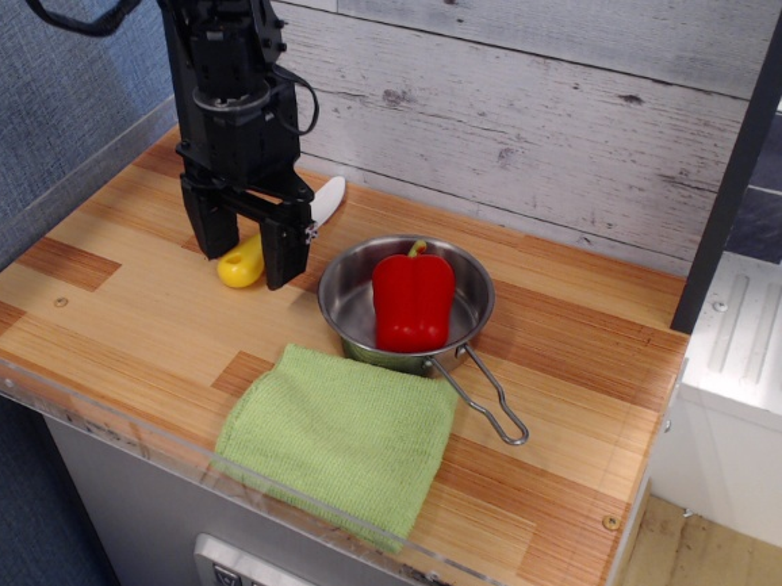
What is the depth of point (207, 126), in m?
0.44
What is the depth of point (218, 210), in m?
0.50
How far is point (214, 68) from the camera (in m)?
0.41
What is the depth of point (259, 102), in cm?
42.1
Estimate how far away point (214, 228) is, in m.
0.50
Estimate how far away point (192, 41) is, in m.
0.41
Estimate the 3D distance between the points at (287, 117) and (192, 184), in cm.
7.0
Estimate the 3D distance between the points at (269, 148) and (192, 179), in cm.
5.7
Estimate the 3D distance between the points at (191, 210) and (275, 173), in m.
0.07
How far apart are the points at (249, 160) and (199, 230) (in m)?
0.07
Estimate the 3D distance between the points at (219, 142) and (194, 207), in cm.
5.6
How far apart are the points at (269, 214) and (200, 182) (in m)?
0.06
